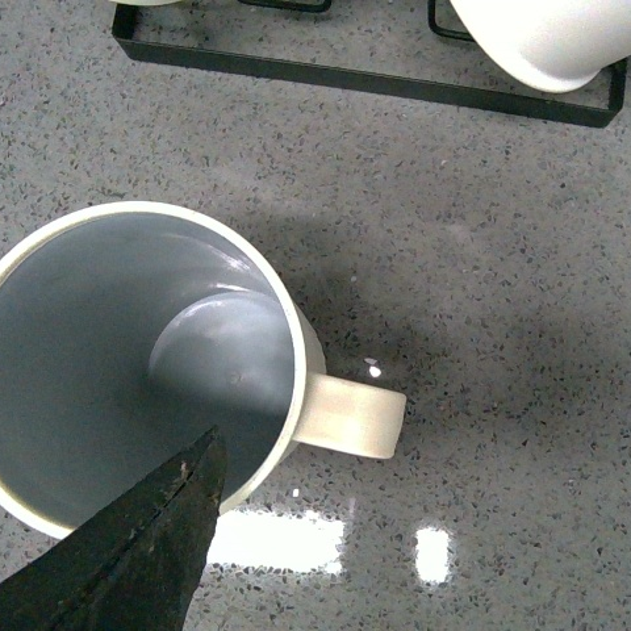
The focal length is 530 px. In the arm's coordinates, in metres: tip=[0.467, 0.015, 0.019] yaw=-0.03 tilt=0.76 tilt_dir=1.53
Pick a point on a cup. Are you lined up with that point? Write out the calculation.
Cup: at (554, 46)
Spot straight below the gripper: (402, 442)
Offset right in the picture ≈ 0.039 m
Offset up in the picture ≈ 0.113 m
Picture right, in the arm's axes = (cos(yaw), sin(yaw)) = (cos(-0.03), sin(-0.03)) = (1.000, -0.030)
Picture up, in the arm's axes = (-sin(yaw), cos(yaw)) = (0.030, 1.000)
Move = offset right × picture right + offset up × picture up = 0.039 × (1.000, -0.030) + 0.113 × (0.030, 1.000) = (0.042, 0.112) m
Target = tip + move = (0.467, 0.015) + (0.042, 0.112) = (0.509, 0.127) m
Length of the move = √(0.042² + 0.112²) = 0.120 m
Lined up (within 0.02 m)? 0.120 ≥ 0.02, so no
